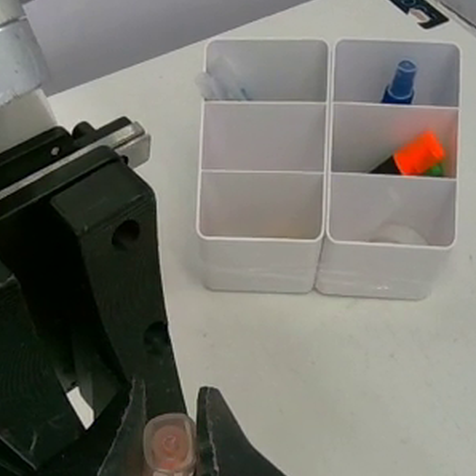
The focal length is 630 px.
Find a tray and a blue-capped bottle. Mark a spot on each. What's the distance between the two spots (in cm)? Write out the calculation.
Tray: at (267, 259), depth: about 47.6 cm
Blue-capped bottle: at (400, 82), depth: about 46.0 cm
Difference across the image: about 16.2 cm
Depth difference = 47.6 - 46.0 = 1.6 cm
Distance = sqrt(difference across the image^2 + depth difference^2) = sqrt(16.2^2 + 1.6^2) = 16.3 cm
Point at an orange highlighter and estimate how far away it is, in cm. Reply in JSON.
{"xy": [422, 152], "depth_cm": 46.6}
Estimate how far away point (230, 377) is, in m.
0.481
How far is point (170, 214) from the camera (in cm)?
56.5
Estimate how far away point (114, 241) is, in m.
0.142
